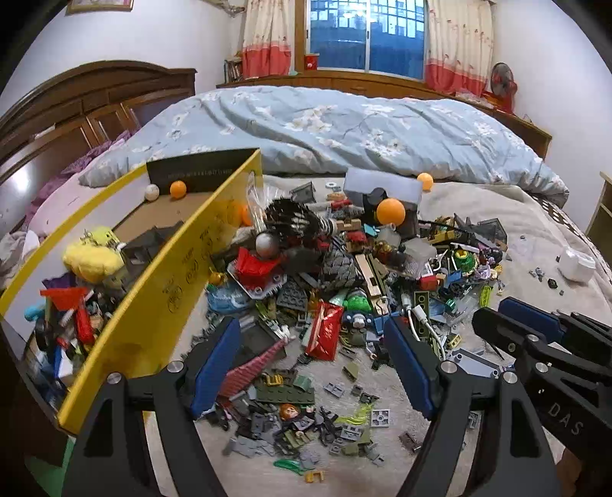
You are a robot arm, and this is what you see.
Input: Reading the photo as a north-up map, which of the red packet at (325, 335) or the orange ball would you reach first when walking in from its southern edge?
Output: the red packet
Input: Swinging the camera left or right would put the yellow-walled cardboard box at (160, 290) farther from the centre of view. Which is it?
Output: right
